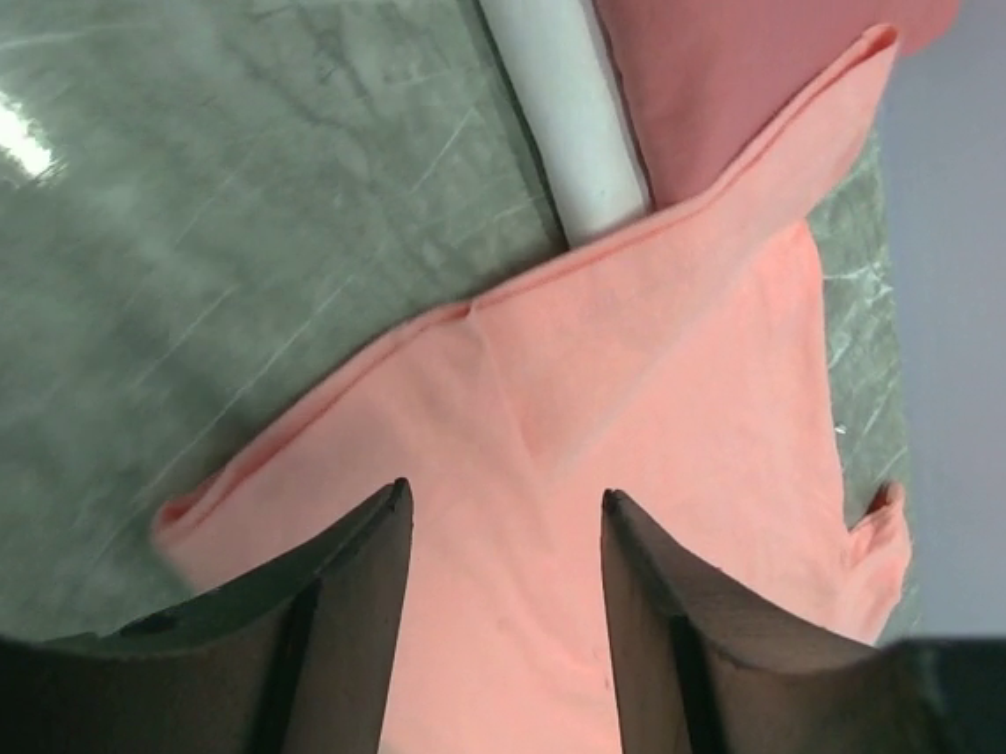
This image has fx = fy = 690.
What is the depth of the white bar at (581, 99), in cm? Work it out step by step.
Physical size ≈ 2.9 cm
Edge pixels: (527, 119), (615, 87)
Size in pixels = √((615 - 527)² + (119 - 87)²) = 94 px
Depth = focal length × physical size / size in pixels = 690 × 2.9 / 94 = 21.3 cm
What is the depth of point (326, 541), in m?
0.108
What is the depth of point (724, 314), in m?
0.347
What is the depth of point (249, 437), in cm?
20.4
